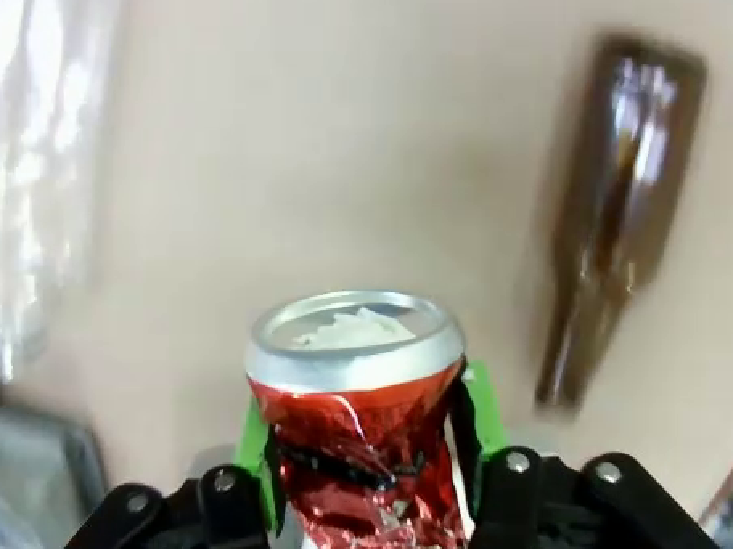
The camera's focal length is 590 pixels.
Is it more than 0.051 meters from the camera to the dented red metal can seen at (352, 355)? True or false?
true
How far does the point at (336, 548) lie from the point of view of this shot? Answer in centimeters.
Close to 12.9 centimeters.
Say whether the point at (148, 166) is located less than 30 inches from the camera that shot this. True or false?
true
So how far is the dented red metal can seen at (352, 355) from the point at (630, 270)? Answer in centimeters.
Just about 19.7 centimeters.
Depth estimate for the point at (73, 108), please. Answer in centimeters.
The depth is 29.2 centimeters.
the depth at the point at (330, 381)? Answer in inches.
Maybe 4.7 inches.
